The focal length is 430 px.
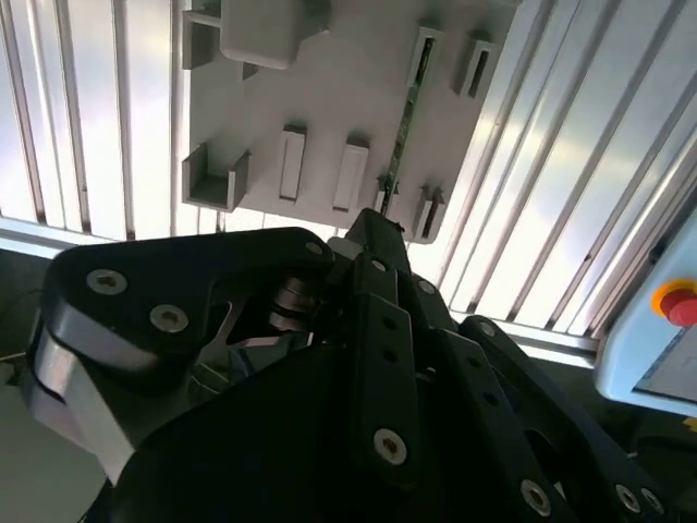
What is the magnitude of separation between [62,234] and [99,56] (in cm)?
16.7

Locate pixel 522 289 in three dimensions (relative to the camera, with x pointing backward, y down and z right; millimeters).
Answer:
(-394, 28, 160)

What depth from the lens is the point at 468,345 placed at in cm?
10.3

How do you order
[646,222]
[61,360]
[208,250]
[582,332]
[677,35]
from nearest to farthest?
[61,360], [208,250], [677,35], [646,222], [582,332]

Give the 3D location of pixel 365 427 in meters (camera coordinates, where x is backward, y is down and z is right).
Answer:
(-0.066, 0.026, 0.003)

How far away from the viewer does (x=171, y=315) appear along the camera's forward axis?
7.6 cm

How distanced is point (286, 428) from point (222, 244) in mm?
47

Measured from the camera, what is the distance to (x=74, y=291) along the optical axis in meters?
0.071

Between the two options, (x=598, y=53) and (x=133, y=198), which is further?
(x=133, y=198)

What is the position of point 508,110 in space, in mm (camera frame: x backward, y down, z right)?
(-313, -108, 117)

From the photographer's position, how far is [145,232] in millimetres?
382

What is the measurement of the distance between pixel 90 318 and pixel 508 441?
7.3 centimetres

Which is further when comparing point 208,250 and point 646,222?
point 646,222

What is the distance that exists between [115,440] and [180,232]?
0.338 m

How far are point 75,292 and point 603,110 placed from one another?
1.145ft

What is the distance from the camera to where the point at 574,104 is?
1.006 ft

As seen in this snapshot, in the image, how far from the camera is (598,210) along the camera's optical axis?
349 mm

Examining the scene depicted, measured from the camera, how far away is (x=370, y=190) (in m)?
0.339

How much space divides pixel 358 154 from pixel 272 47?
15.4 centimetres

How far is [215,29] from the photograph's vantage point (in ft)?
0.930

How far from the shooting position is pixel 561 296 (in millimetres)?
396

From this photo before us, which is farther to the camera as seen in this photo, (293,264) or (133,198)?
(133,198)

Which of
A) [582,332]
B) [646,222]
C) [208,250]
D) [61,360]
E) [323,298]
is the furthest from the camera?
[582,332]
